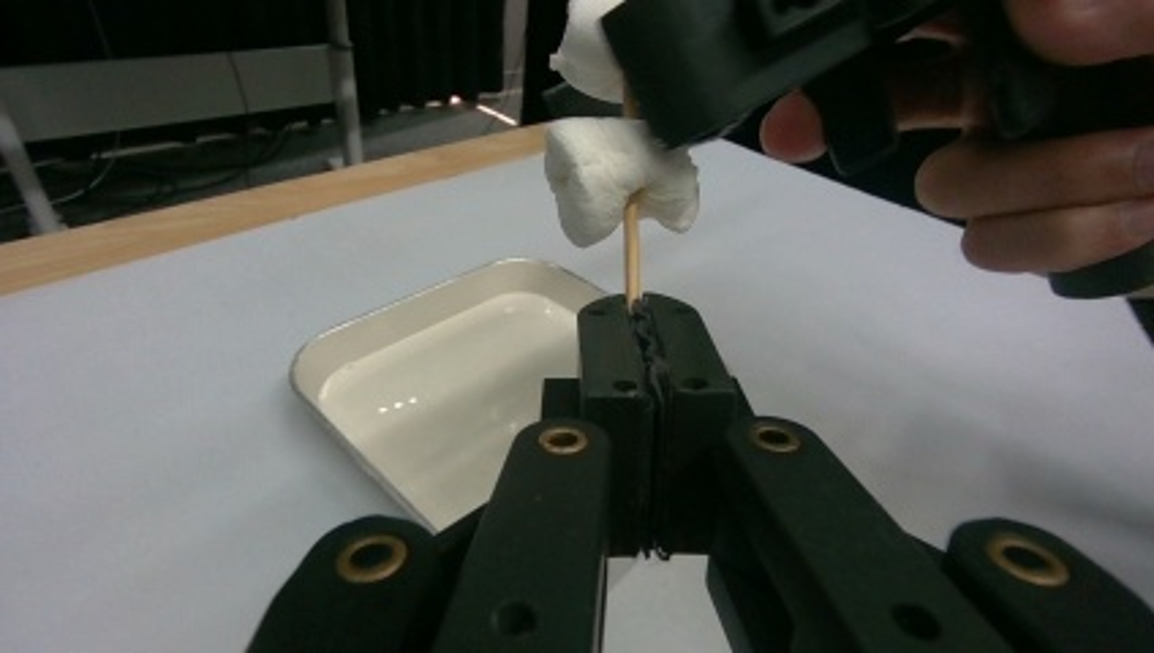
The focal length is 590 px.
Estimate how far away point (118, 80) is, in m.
1.323
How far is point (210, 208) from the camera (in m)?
0.409
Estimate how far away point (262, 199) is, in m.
0.424
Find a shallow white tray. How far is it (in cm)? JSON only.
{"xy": [417, 379], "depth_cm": 26.4}
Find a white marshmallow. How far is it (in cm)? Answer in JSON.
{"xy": [608, 161], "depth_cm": 8.2}
